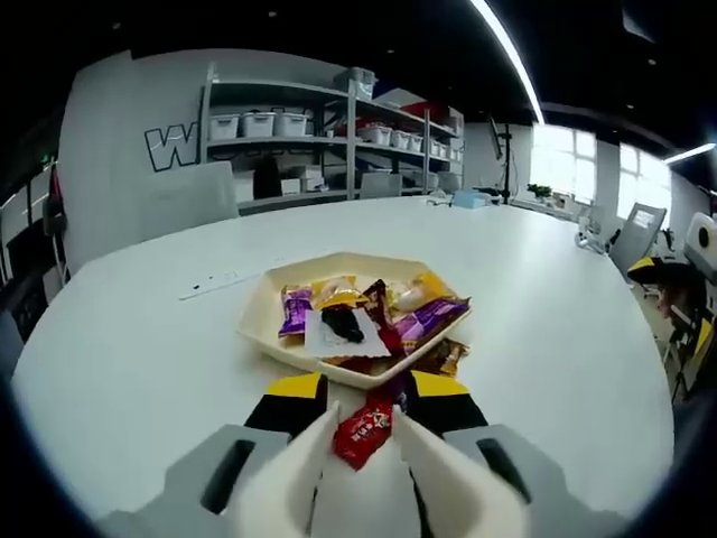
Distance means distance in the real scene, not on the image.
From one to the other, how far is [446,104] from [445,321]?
5321mm

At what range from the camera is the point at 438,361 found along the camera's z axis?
0.164m

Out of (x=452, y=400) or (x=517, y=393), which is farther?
(x=517, y=393)

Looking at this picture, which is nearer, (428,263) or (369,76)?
(428,263)

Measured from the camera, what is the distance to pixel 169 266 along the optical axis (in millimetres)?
360

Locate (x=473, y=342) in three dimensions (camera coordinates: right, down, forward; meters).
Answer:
(0.101, 0.066, 0.195)

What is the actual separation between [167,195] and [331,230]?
2.464ft

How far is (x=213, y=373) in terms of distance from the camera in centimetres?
15.0

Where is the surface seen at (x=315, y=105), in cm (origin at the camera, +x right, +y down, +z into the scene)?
(-57.0, -193.2, 226.5)

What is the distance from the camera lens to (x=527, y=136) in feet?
12.452

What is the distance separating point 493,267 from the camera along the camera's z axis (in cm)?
36.5

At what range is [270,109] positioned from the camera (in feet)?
6.549

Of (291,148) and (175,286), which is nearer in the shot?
(175,286)

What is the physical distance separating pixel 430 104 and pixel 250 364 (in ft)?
16.161

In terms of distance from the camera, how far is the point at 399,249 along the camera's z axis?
1.444 ft

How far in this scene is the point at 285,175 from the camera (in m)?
2.386

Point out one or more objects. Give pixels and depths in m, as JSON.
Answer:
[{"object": "purple packet", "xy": [296, 311], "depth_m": 0.200}, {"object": "loose brown wrapper", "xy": [444, 358], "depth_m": 0.164}, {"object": "red candy packet", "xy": [364, 430], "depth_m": 0.109}, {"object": "cream tray", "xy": [260, 317], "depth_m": 0.199}, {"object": "purple bar", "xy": [424, 318], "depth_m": 0.177}]

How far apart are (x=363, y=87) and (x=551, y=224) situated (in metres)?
2.366
